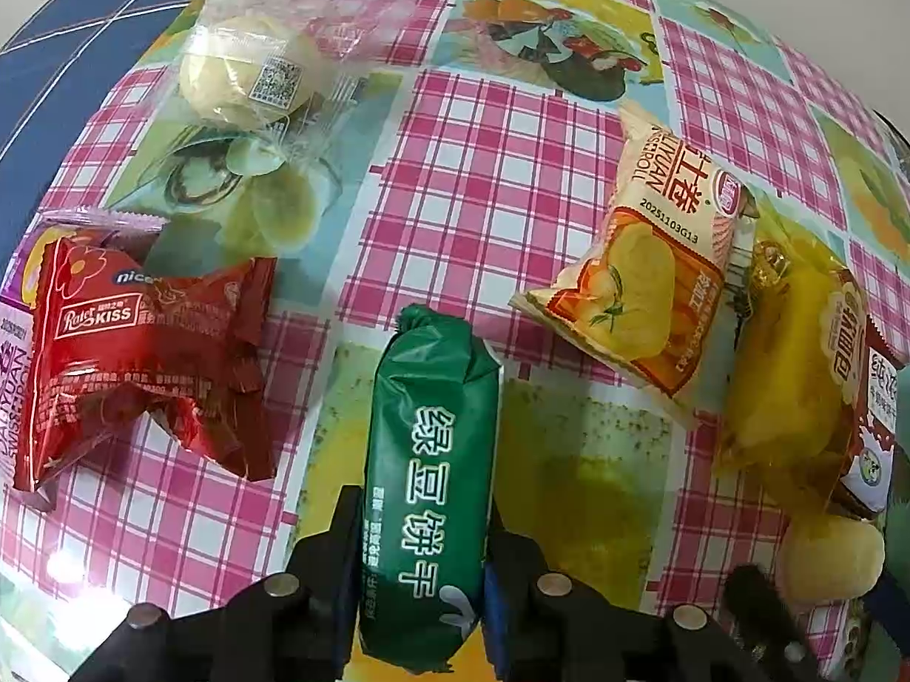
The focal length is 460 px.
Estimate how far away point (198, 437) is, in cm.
10.6
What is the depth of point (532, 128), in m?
0.158
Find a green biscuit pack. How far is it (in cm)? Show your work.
Position in the image: (436, 385)
Endpoints: (365, 484), (491, 495)
Span in pixels = sqrt((491 - 365)**2 + (495 - 484)**2) = 126 px
Real span ~ 2.4 cm
Depth = focal length * real span / span in pixels = 460 * 2.4 / 126 = 8.8 cm
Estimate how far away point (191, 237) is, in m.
0.147
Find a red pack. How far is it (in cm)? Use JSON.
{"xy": [124, 341], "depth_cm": 8.9}
